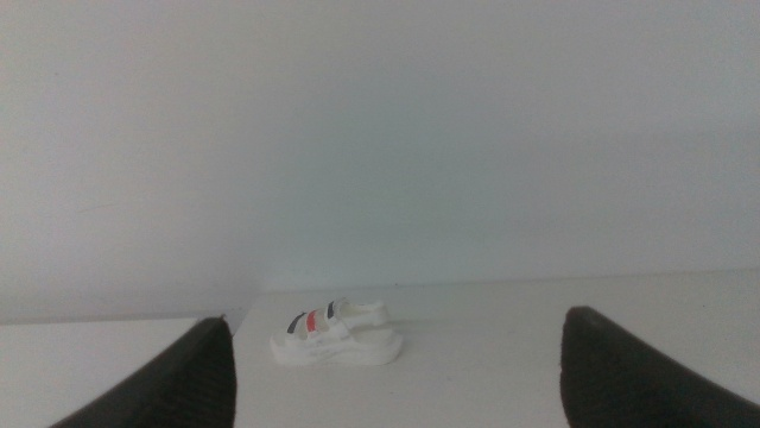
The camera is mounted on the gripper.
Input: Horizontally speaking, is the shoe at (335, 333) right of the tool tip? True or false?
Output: false
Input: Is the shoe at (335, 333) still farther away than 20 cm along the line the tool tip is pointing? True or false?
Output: true
